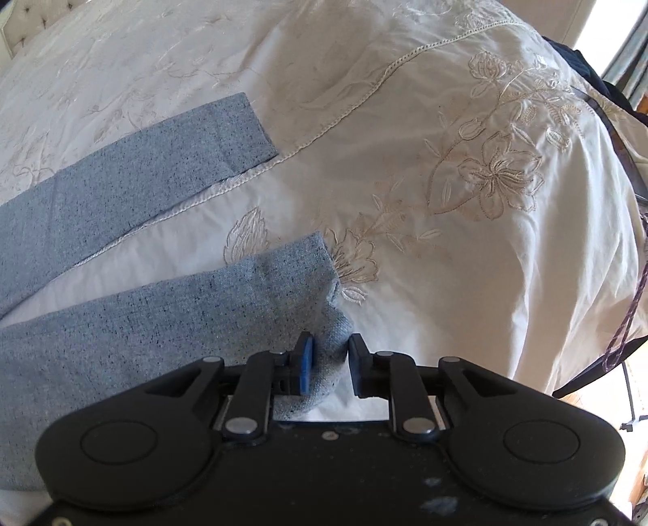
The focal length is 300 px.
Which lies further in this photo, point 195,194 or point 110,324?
point 195,194

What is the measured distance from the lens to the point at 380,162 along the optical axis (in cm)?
23.5

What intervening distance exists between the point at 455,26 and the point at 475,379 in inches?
13.01

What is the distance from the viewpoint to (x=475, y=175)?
18.2cm

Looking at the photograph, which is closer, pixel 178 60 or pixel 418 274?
pixel 418 274

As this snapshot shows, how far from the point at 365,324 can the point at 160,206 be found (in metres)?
0.222

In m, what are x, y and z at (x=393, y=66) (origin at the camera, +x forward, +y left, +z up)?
(0.232, -0.056, 0.192)

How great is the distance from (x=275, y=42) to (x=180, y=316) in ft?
1.286

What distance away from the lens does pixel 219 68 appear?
0.340m

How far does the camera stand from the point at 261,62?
1.110ft

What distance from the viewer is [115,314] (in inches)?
8.12

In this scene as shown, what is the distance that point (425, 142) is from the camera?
0.682 ft

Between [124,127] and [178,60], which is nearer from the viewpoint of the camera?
[124,127]

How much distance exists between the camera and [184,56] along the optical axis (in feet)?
1.161

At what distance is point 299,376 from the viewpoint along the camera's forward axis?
0.312 feet

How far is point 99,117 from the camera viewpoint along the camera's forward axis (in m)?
0.297

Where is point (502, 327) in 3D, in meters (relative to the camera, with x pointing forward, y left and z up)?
(0.180, -0.115, -0.038)

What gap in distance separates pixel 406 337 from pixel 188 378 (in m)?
0.163

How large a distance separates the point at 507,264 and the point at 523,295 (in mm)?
24

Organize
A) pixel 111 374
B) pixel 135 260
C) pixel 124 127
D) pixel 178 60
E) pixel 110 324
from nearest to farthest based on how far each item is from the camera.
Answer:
pixel 111 374
pixel 110 324
pixel 135 260
pixel 124 127
pixel 178 60

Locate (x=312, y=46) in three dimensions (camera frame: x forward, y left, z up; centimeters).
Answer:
(31.2, 2.7, 29.3)

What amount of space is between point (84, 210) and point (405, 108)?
0.350 meters

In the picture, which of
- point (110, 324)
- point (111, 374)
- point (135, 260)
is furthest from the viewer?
point (135, 260)
